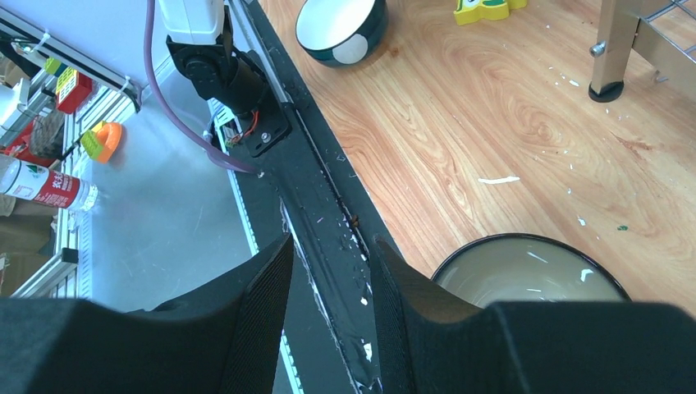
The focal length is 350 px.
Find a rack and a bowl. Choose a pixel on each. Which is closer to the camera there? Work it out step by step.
Rack: at (627, 32), depth ≈ 23.4 cm
Bowl: at (339, 26), depth ≈ 44.4 cm
Depths: 23.4 < 44.4
Answer: rack
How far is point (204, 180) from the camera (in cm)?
53.0
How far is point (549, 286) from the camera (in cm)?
24.5
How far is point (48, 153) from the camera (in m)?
1.355
